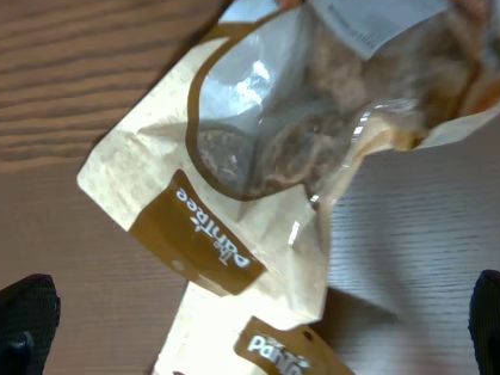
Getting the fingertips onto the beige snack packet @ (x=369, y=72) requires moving 5.2 cm right, 3.6 cm up and 8.2 cm forward.
